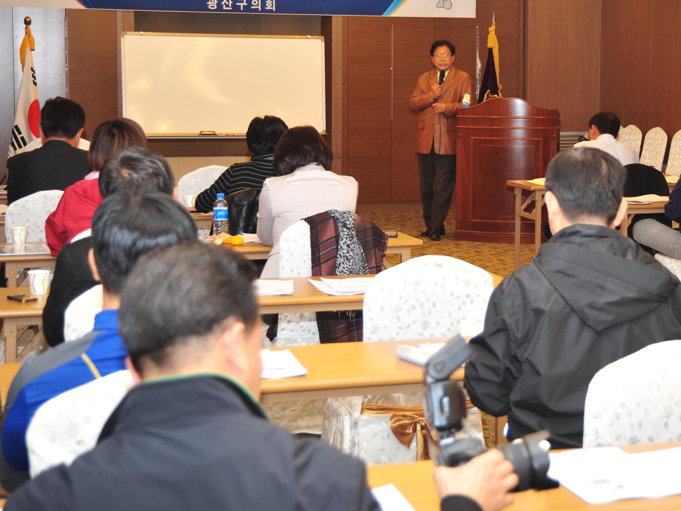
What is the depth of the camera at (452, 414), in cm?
222.0
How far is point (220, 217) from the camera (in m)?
6.034
